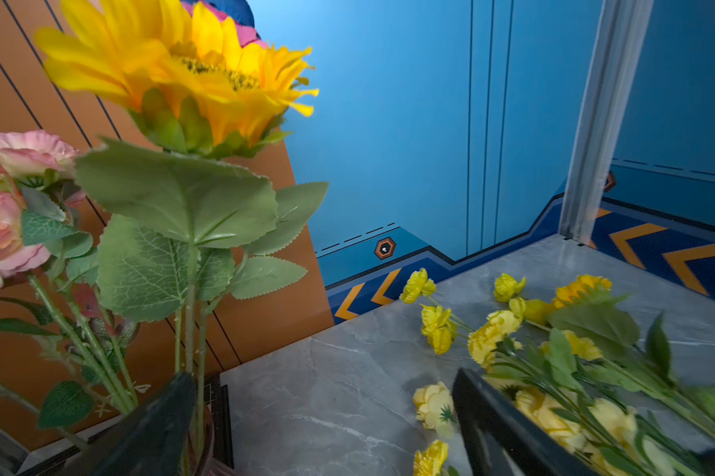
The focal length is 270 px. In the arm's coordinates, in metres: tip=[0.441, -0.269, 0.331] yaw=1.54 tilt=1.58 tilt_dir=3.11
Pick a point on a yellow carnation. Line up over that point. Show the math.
Yellow carnation: pixel (419, 286)
Going straight down, the gripper lands: below the image
Gap right in the image ≈ 0.115 m
Gap up in the image ≈ 0.287 m
Image right, in the arm's axes = (cos(yaw), sin(yaw)) = (cos(1.54), sin(1.54)) = (0.031, 1.000)
Image up, in the arm's axes = (-sin(yaw), cos(yaw)) = (-1.000, 0.031)
Move = gap right * image right + gap up * image up = 0.115 * (0.031, 1.000) + 0.287 * (-1.000, 0.031) = (-0.283, 0.124) m
New position = tip + move = (0.441, -0.269) + (-0.283, 0.124) = (0.158, -0.145) m
Length of the move = sqrt((-0.283)^2 + 0.124^2) = 0.309 m
Lined up before the move (within 0.02 m)? 0.309 >= 0.02, so no
